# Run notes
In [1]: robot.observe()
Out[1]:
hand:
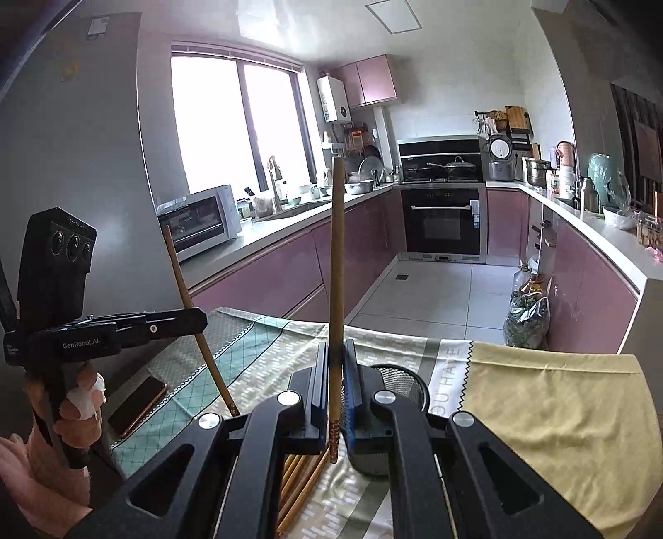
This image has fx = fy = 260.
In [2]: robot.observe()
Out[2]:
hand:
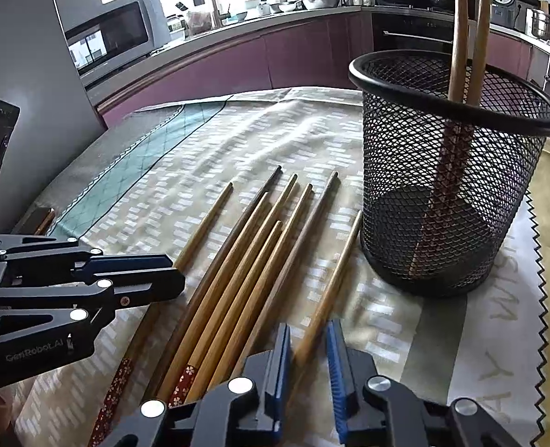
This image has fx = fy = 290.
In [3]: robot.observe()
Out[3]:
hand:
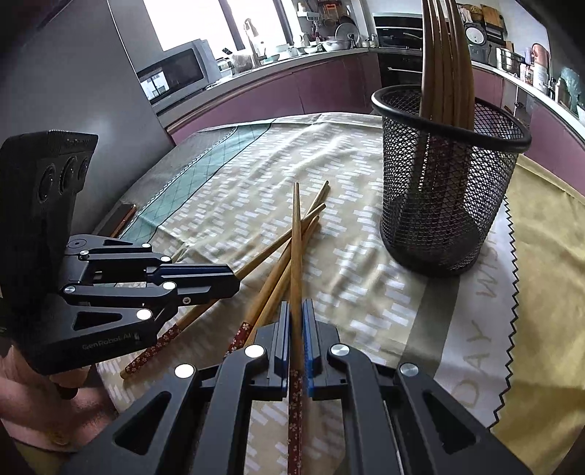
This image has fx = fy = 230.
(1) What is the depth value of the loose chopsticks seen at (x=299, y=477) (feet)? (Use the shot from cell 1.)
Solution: 0.7 feet
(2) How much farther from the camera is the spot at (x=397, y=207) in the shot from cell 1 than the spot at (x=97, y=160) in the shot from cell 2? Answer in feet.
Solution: 6.5 feet
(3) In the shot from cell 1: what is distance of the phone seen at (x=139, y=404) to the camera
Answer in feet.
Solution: 1.1 feet
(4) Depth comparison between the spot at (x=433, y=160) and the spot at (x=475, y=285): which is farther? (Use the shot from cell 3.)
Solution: the spot at (x=475, y=285)
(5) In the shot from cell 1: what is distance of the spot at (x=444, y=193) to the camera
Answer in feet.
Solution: 6.7 feet
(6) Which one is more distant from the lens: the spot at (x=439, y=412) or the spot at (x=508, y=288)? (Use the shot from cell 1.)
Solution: the spot at (x=508, y=288)
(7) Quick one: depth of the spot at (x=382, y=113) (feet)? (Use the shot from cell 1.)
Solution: 7.7 feet
